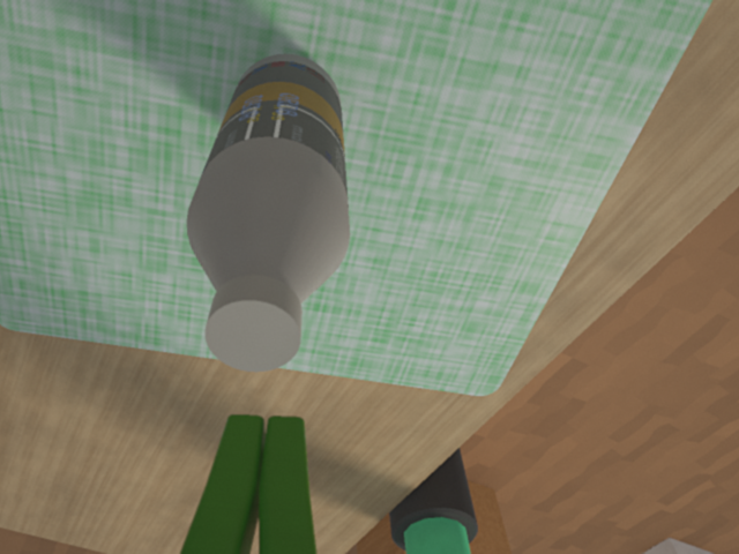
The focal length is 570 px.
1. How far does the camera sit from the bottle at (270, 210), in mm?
196 millimetres.
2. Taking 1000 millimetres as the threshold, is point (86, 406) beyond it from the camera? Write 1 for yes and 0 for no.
0
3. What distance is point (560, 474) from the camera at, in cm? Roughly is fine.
188 centimetres.
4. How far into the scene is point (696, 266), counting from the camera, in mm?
1408 millimetres.
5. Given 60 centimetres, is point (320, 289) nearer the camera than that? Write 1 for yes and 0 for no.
1
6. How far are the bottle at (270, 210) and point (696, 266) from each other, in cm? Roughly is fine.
146 centimetres.
